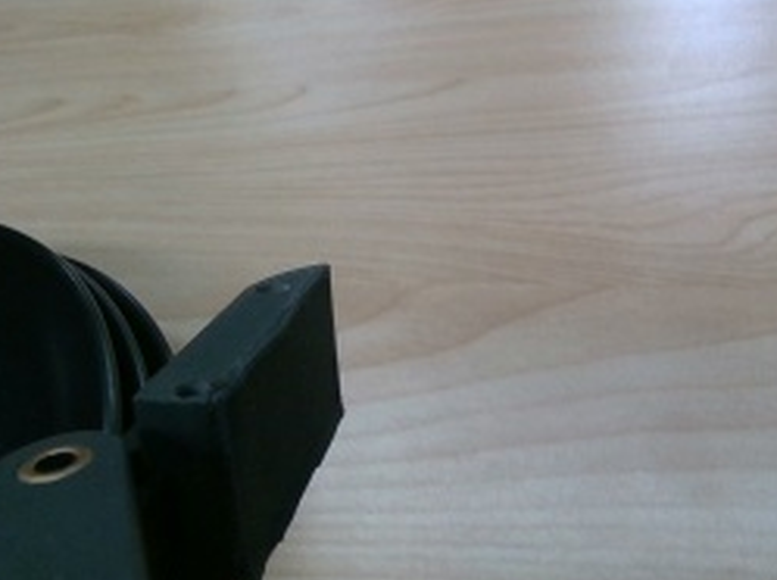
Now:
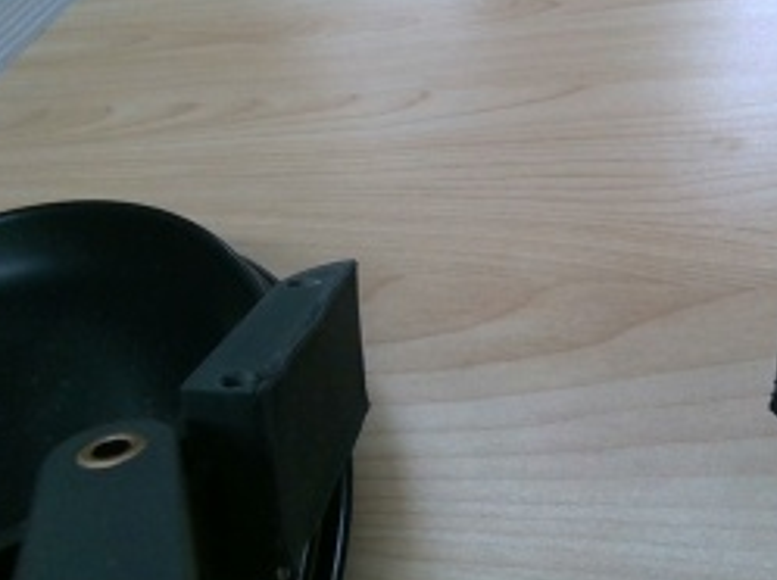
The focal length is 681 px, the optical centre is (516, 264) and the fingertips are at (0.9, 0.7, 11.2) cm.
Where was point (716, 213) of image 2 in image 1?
[583, 210]
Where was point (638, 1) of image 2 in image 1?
out of view
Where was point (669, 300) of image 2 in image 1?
[531, 300]
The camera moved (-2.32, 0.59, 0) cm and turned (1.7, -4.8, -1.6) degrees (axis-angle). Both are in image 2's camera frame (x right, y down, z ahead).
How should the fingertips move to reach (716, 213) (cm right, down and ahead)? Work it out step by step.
Same point in image 1: (583, 210)
Lens distortion: small
With the camera's turn undone = (583, 210) rotated by (-1.7, 4.8, 1.6) degrees = (642, 232)
Shift in x = 642 - 716 = -74 px
Pixels from centre = 642 - 516 = 126 px
Depth = (focal length * move right - pixels from centre * move ahead) / shift = (681 * (-2.32) - 126 * 0) / (-74) = (-1579.92 - 0) / (-74) = -1579.92 / (-74) = 21.4 cm
Right of the camera = (x - centre x) * depth / focal length = (716 - 516) * 21.4 / 681 = 6.3 cm
Down from the camera = (y - centre y) * depth / focal length = (213 - 264) * 21.4 / 681 = -1.6 cm
Offset = (right, down, depth) - fingertips = (6.3, -1.6, 21.4) - (0.9, 0.7, 11.2) = (5.4, -2.3, 10.2) cm
If I closed now, would that point be between the fingertips? no
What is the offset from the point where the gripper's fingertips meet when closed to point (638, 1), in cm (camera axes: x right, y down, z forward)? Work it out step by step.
Same point in image 1: out of view, so can't triangulate
Estimated depth: about 29.7 cm
Right of the camera = (x - centre x) * depth / focal length = (638 - 516) * 29.7 / 681 = 5.3 cm
Down from the camera = (y - centre y) * depth / focal length = (1 - 264) * 29.7 / 681 = -11.5 cm
Offset = (right, down, depth) - fingertips = (5.3, -11.5, 29.7) - (0.9, 0.7, 11.2) = (4.4, -12.2, 18.5) cm
If I closed now, would that point be between the fingertips? no
